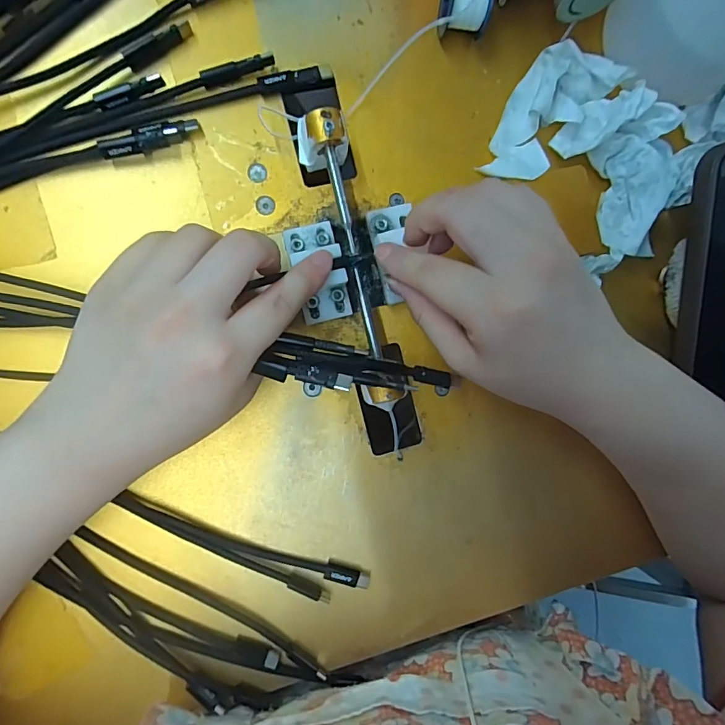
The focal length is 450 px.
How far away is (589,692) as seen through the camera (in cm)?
22.2

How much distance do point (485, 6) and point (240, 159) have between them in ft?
0.50

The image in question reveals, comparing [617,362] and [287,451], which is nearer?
[617,362]

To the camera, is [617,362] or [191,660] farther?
[191,660]

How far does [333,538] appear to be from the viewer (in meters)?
0.26

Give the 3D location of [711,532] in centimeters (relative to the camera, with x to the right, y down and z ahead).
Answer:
(17.7, 8.7, 23.0)

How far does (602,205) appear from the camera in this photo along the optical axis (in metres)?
0.26

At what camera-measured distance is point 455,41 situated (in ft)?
0.85

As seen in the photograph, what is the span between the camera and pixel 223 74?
0.24m

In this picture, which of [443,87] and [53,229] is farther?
[443,87]

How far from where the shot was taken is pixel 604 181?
0.880 feet

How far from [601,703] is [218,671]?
0.20 metres

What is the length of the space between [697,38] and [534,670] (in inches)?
13.08

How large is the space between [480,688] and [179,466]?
0.623 ft

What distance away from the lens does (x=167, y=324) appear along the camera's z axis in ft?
0.57

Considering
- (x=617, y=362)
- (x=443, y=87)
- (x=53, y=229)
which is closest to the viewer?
(x=617, y=362)

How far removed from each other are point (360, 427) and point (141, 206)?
0.17m

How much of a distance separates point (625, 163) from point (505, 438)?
17.1 cm

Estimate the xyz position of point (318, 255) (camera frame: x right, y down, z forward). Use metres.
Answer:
(-0.021, -0.052, 0.219)

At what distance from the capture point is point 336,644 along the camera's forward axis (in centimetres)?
25.7

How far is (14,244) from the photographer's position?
0.758ft

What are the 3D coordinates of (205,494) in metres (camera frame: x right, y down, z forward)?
(-0.086, 0.072, 0.247)

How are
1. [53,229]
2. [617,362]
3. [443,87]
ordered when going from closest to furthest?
[617,362] → [53,229] → [443,87]
